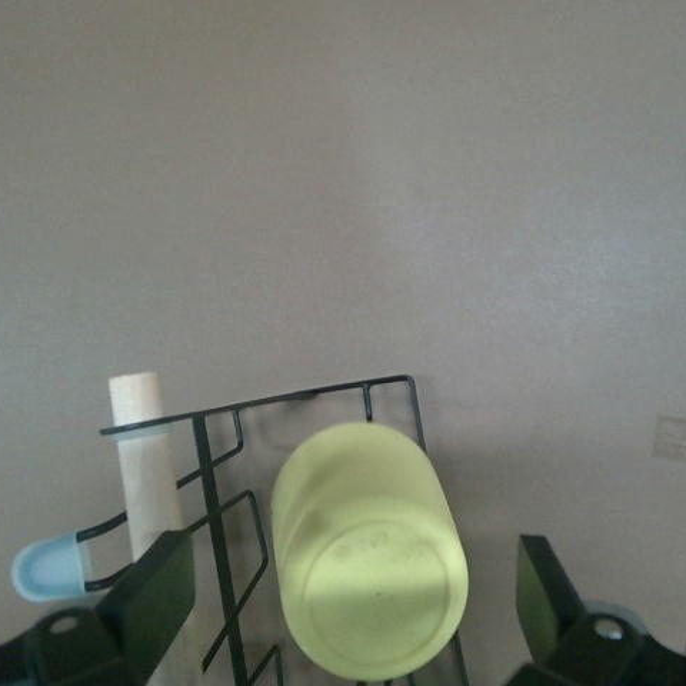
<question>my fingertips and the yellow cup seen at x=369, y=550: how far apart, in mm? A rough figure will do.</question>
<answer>4 mm</answer>
